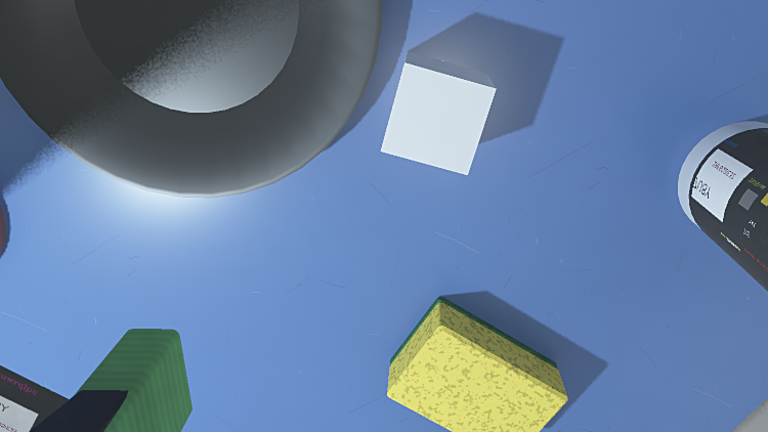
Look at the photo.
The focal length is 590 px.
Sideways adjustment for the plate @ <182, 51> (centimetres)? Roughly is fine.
left by 14 cm
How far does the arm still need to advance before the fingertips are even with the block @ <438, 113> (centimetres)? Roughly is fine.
around 18 cm
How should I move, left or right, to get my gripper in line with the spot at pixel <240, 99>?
left
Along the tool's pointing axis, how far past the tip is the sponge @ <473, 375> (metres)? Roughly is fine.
around 0.19 m
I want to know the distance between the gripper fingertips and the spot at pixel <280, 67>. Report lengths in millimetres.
around 242 mm
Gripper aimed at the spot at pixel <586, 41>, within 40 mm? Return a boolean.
false
